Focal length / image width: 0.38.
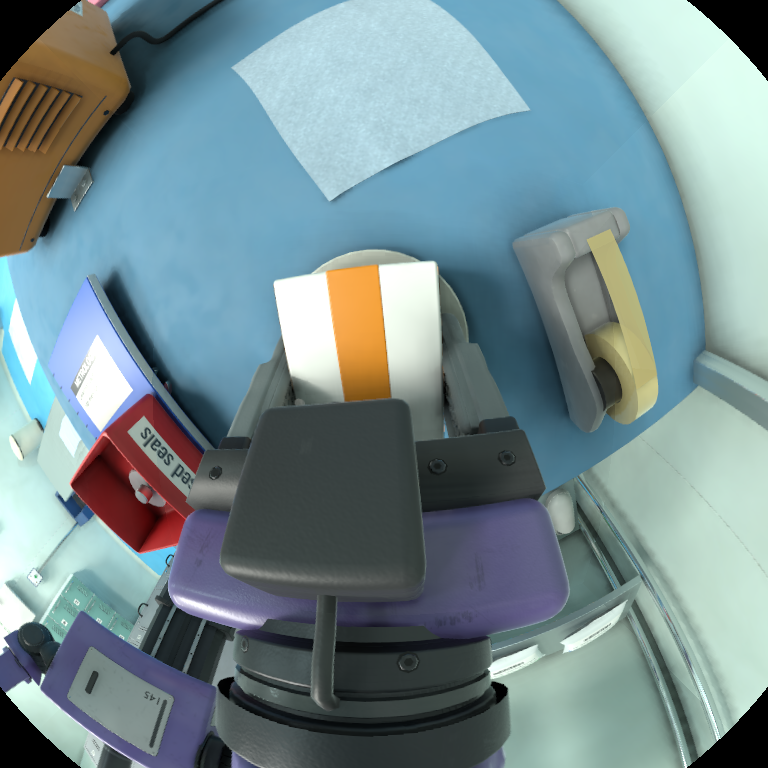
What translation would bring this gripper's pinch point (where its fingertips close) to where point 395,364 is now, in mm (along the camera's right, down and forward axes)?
(12, 14, -37)

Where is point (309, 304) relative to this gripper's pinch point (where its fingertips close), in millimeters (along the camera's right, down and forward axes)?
(-22, -9, -46)

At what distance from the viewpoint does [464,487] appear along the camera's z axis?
0.207ft

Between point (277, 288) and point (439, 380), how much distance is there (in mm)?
76

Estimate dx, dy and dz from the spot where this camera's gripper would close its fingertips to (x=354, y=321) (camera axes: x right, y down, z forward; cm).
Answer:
(-0.4, -0.2, -4.4)

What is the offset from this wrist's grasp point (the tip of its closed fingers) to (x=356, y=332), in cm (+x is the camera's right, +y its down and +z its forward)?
(-0.3, 0.2, -4.2)

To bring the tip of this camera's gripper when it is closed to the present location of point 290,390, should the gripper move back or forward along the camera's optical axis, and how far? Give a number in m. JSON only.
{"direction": "back", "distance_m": 0.029}

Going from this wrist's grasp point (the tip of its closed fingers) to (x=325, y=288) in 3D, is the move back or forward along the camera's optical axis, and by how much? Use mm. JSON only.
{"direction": "back", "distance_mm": 49}

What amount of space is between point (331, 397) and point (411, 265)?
0.064 meters

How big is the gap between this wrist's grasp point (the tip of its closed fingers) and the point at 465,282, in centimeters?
7.4

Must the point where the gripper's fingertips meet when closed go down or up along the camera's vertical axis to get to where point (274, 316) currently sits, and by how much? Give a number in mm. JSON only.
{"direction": "up", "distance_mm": 23}

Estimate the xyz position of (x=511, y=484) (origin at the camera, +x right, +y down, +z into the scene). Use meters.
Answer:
(0.030, 0.023, 0.062)

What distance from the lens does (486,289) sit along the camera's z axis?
17.5cm

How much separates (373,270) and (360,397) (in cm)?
5.3

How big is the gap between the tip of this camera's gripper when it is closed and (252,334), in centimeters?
9.0

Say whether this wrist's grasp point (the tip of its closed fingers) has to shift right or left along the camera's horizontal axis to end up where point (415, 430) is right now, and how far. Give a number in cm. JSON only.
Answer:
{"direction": "right", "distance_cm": 2.2}

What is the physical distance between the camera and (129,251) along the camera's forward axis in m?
0.160

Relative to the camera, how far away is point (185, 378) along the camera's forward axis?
20.2 cm

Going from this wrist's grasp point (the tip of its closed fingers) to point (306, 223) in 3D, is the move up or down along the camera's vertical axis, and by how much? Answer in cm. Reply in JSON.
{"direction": "up", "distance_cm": 7.8}

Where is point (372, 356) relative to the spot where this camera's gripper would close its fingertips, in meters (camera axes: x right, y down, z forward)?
(0.003, 0.011, -0.039)
